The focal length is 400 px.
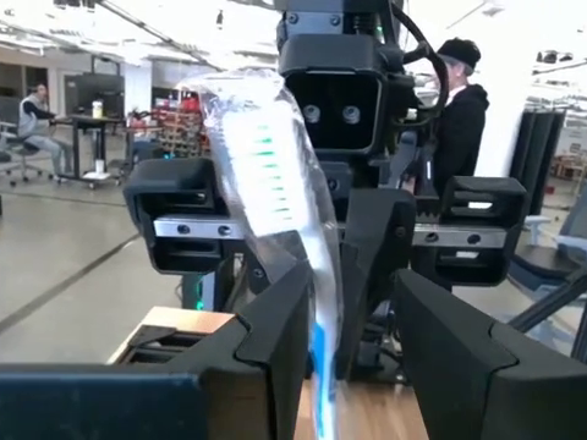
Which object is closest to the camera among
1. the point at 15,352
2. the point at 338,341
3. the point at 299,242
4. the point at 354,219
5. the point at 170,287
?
the point at 299,242

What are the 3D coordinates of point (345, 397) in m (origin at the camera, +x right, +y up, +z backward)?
(0.078, -0.267, -0.586)

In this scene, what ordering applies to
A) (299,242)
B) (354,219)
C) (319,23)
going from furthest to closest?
(319,23) → (354,219) → (299,242)

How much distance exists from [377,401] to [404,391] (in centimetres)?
5.5

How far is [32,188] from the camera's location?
16.904 ft

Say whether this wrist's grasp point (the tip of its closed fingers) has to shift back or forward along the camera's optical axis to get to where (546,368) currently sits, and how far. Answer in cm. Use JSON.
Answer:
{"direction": "back", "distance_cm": 5.4}

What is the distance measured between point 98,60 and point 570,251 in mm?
5431

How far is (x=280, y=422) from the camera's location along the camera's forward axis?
0.066m

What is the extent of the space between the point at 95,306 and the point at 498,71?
4937 millimetres

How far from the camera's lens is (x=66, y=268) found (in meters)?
3.041

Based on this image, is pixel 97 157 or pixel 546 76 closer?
pixel 546 76

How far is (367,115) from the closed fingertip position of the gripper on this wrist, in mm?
106

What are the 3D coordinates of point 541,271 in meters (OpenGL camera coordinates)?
(1.395, -0.293, -2.135)

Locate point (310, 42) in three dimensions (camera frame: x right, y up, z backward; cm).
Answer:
(0.8, 8.5, -19.0)

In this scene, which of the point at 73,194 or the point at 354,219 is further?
the point at 73,194

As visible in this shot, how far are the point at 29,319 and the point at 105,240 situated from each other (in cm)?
143.7

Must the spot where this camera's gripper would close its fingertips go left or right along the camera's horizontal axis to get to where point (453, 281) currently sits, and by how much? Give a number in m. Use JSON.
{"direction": "right", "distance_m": 0.067}

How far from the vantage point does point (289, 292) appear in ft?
0.289

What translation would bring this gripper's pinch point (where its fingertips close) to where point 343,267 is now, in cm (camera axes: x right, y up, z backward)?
(0.3, 0.2, -4.3)

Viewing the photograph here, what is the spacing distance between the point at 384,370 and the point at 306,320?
59.2 cm

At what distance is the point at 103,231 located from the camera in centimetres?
393.4

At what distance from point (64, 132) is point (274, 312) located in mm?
6062

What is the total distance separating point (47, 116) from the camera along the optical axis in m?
5.026

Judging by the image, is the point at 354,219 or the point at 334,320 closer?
the point at 334,320

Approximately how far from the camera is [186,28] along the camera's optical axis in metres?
5.066

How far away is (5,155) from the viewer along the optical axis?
489.2 cm

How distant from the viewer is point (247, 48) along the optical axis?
17.134 ft
